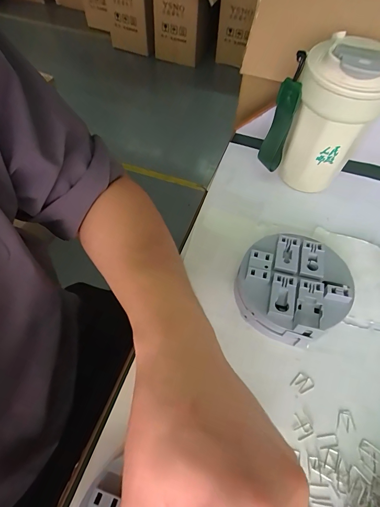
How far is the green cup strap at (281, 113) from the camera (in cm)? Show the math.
Endpoints: (303, 50), (265, 168)
True size ≈ 13.8 cm
Size in pixels = √((303 - 265)² + (168 - 50)²) = 124 px
Focal length ≈ 310 px
Depth = focal length × true size / size in pixels = 310 × 13.8 / 124 = 34.5 cm
